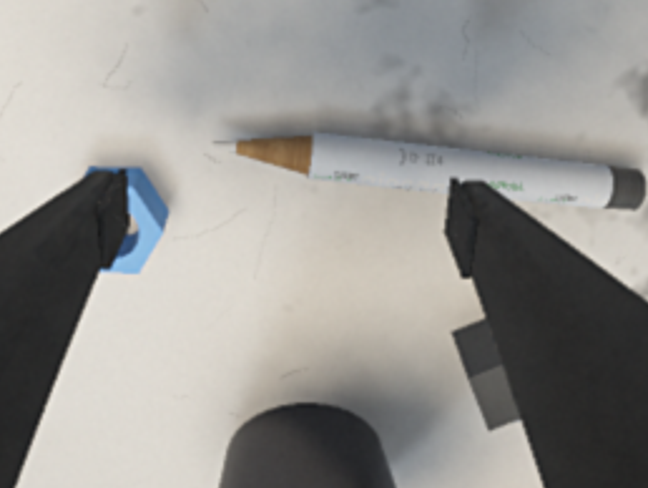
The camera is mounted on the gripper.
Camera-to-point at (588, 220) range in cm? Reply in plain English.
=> 21.4 cm, roughly.
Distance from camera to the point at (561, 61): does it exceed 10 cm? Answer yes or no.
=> yes
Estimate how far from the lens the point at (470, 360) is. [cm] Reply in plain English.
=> Estimated at 21.4 cm.
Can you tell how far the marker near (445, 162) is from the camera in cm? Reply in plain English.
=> That's 19.0 cm.
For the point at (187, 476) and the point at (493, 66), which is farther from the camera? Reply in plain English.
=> The point at (187, 476), I'd say.
